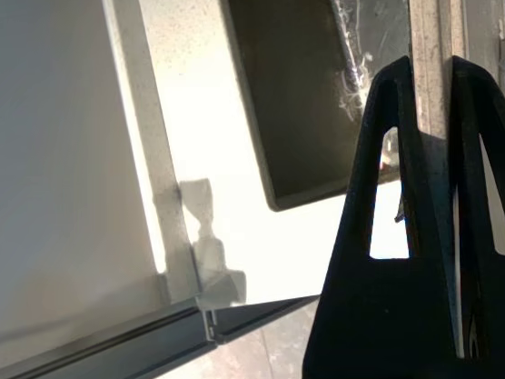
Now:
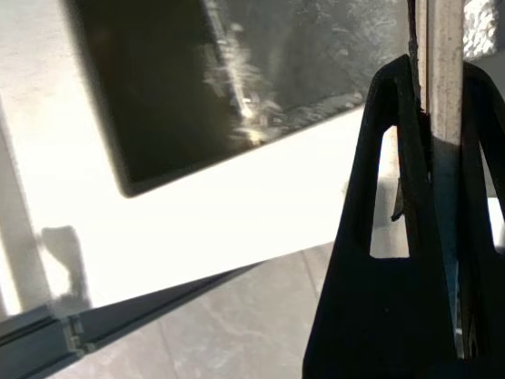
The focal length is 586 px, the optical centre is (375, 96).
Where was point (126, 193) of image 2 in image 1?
[273, 205]
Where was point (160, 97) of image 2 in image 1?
[302, 120]
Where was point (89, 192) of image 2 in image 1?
[239, 201]
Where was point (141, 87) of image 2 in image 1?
[286, 110]
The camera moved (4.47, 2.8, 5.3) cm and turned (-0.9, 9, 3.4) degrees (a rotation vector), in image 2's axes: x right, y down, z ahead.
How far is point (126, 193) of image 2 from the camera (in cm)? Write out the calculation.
Same point in image 1: (273, 205)
Lens distortion: small
Corrected for the turn = (273, 205) rotated by (0.9, -9, -3.4) degrees = (182, 209)
Parallax in x = 182 - 126 = 56 px
Pixels from centre = 182 - 375 = -193 px
Depth = (focal length * move right - pixels from centre * move ahead) / parallax = (586 * 4.47 - (-193) * 5.3) / 56 = (2619.42 - (-1022.9)) / 56 = 3642.32 / 56 = 65.0 cm
